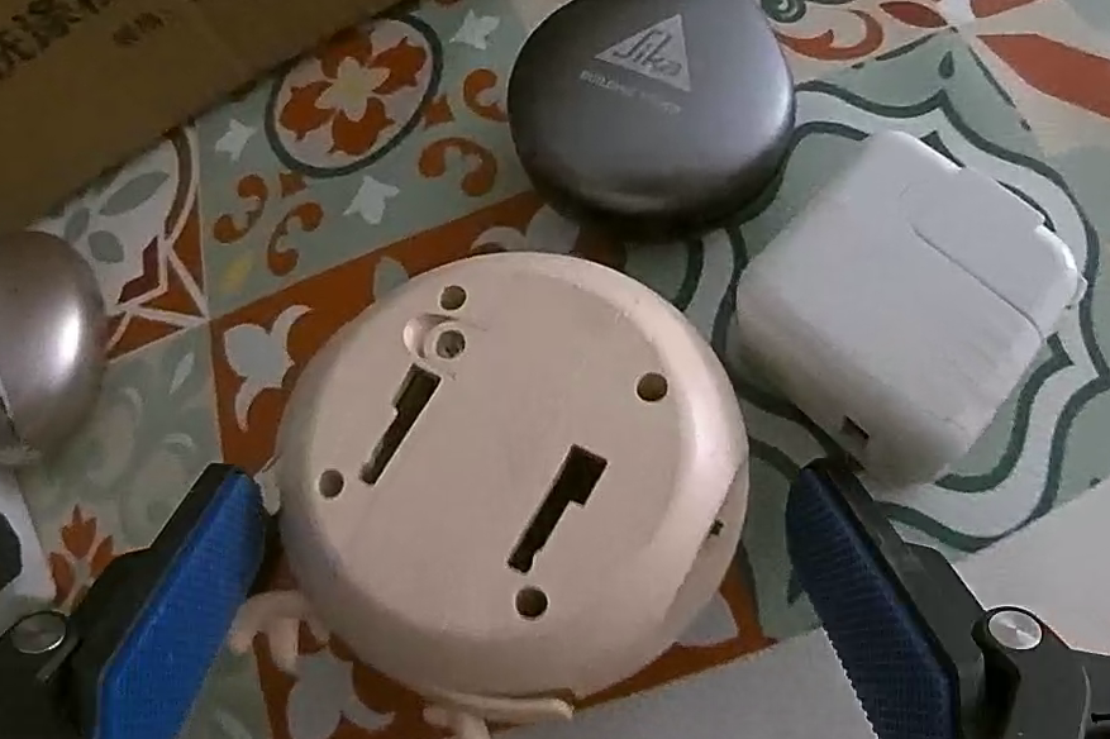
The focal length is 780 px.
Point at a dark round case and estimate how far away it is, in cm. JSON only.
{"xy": [649, 100], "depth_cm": 13.3}
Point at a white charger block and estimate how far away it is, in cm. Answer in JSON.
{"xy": [903, 328], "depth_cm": 10.1}
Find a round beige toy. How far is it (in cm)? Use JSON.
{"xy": [510, 480], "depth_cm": 10.1}
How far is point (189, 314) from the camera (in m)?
0.17
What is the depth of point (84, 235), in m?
0.20
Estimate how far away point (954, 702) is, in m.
0.06
